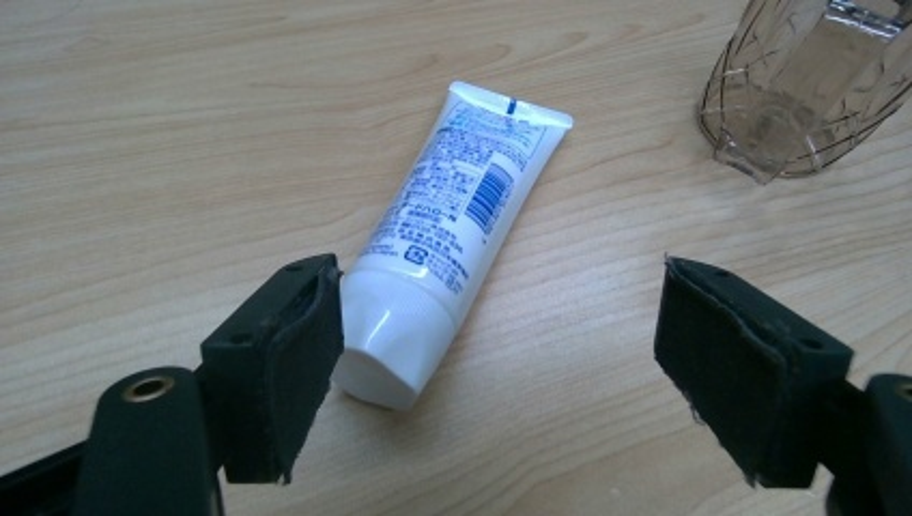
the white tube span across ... 0.038m
